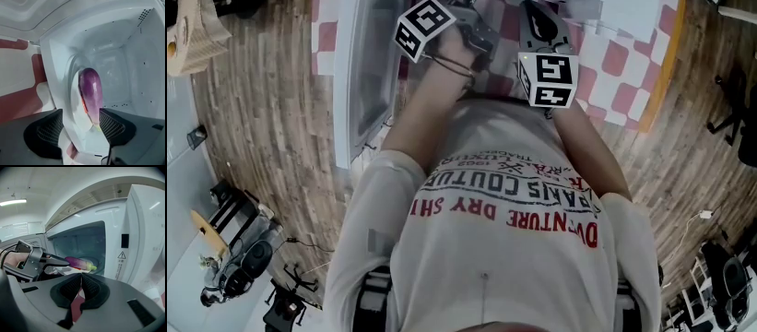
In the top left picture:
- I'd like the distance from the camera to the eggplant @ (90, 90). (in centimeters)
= 12.3
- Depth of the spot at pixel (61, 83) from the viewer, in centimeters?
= 12.3
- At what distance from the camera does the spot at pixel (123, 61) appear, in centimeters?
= 26.7
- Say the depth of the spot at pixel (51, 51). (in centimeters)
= 10.4
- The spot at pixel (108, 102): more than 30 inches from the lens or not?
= no
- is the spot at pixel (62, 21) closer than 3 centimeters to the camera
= no
